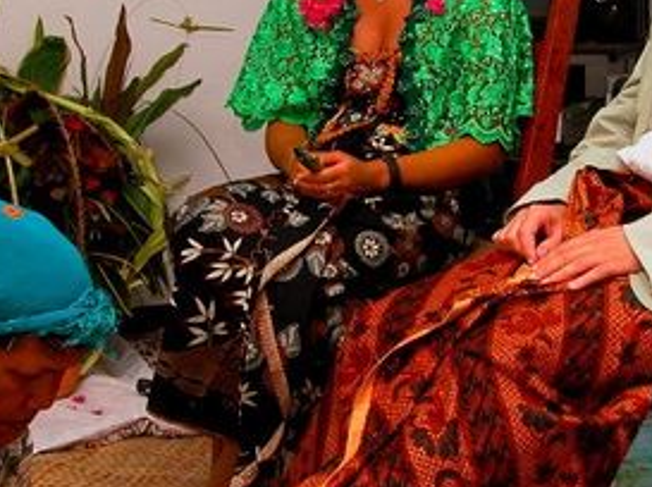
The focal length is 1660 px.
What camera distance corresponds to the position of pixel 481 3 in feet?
10.2

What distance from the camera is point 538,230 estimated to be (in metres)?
2.67

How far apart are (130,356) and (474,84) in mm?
1476

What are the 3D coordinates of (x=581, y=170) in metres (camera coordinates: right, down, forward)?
(0.41, -0.12, 2.72)

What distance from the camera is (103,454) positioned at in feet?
11.7

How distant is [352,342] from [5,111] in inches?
60.6

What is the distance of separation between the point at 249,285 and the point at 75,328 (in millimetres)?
1034

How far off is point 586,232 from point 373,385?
414mm

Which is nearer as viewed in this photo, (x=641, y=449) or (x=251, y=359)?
(x=251, y=359)

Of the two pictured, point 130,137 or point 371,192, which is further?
point 130,137

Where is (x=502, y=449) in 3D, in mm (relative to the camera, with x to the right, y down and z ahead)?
(239, 279, 2248)

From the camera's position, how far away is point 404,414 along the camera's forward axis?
90.6 inches

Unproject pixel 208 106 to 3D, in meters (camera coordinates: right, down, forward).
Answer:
(-0.32, -0.37, 4.50)

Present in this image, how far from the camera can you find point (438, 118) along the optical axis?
121 inches

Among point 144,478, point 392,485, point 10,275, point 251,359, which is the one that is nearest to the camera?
point 10,275

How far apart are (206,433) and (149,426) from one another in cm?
72

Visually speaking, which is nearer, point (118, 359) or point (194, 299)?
point (194, 299)

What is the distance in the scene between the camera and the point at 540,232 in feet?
8.77

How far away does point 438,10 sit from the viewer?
10.2ft

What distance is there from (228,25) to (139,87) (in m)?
0.41

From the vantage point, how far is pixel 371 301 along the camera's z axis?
9.23 ft

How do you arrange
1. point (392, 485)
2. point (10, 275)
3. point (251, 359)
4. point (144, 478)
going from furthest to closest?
point (144, 478) > point (251, 359) > point (392, 485) > point (10, 275)

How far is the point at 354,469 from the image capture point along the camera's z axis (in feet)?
7.44
